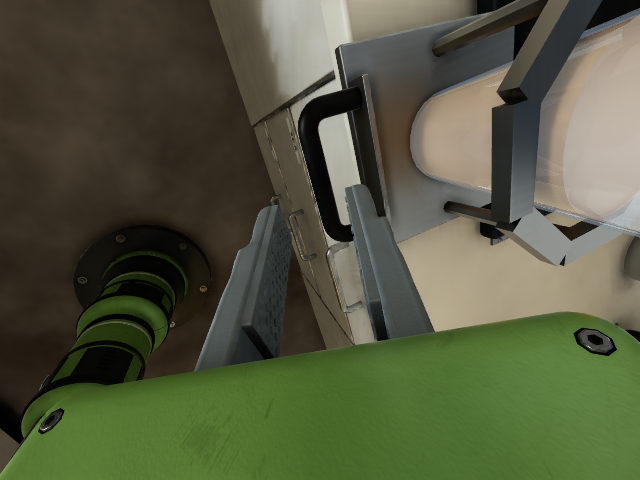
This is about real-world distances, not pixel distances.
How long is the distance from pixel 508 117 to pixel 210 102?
999 millimetres

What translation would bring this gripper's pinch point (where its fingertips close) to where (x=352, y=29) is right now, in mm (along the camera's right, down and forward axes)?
(24, -123, 36)

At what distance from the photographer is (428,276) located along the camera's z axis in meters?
0.279

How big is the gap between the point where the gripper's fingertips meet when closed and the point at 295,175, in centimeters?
43.6

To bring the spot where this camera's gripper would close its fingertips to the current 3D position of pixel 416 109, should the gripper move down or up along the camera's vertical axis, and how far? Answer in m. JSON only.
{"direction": "up", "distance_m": 0.069}

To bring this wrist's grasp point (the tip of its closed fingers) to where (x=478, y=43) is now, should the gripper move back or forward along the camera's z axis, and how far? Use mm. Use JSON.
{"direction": "forward", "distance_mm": 39}

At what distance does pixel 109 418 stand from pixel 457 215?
223 mm

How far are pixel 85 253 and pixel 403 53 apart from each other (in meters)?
1.077

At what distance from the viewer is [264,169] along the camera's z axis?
1.015 metres

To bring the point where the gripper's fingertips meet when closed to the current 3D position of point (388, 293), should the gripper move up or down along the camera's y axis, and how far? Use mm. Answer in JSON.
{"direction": "down", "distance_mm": 34}

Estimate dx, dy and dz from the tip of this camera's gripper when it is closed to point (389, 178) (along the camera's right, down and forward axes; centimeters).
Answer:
(5.2, -2.4, 4.7)

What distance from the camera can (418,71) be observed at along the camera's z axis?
0.574 feet

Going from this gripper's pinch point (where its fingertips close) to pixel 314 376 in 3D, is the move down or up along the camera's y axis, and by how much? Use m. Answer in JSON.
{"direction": "down", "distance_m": 0.043}

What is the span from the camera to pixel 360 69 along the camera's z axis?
0.162 metres

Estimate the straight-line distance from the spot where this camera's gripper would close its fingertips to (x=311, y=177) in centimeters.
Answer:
2.3

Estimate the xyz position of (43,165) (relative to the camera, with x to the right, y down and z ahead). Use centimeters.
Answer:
(-82.6, -22.3, 79.2)

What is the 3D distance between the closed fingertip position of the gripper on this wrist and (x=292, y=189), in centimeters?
51.2

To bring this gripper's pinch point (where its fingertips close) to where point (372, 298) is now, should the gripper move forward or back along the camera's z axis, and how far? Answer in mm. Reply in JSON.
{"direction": "back", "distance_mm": 74}

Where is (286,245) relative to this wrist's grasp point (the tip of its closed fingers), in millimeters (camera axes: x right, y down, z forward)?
(-14, 23, -19)

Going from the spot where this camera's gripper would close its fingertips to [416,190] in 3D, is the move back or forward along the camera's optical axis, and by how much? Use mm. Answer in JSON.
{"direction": "forward", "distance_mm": 59}
